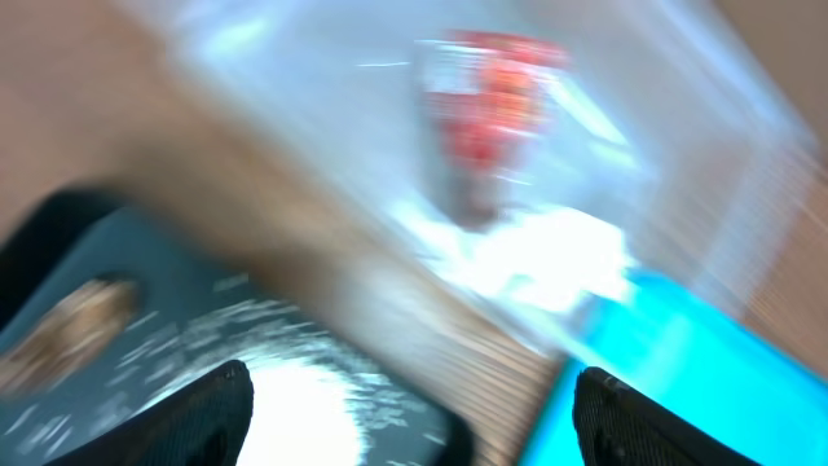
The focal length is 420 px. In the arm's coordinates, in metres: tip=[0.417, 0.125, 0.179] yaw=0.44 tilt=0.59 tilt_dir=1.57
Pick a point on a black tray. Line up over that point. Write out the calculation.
Black tray: pixel (208, 321)
Spot straight below the gripper: (335, 306)
Error right in the image ≈ -0.073 m
Error up in the image ≈ -0.008 m
Image right, in the arm's axes = (cos(yaw), sin(yaw)) = (cos(0.44), sin(0.44)) = (0.905, 0.426)
Image up, in the arm's axes = (-sin(yaw), cos(yaw)) = (-0.426, 0.905)
Move = error right · image right + error up · image up = -0.073 · (0.905, 0.426) + (-0.008) · (-0.426, 0.905) = (-0.063, -0.038) m
Goal = tip + move = (0.417, 0.125) + (-0.063, -0.038) = (0.354, 0.087) m
Distance to move = √((-0.063)² + (-0.038)²) = 0.074 m
Lined up before moving (within 0.02 m)? 0.074 ≥ 0.02, so no
